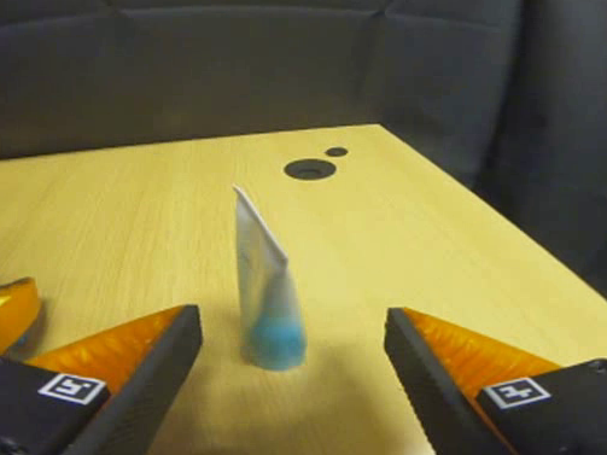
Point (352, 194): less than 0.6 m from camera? yes
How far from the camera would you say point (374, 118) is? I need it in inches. 21
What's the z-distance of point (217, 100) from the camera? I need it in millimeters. 449
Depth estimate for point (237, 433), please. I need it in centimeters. 17
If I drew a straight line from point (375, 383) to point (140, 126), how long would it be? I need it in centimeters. 42
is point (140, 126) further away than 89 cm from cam no
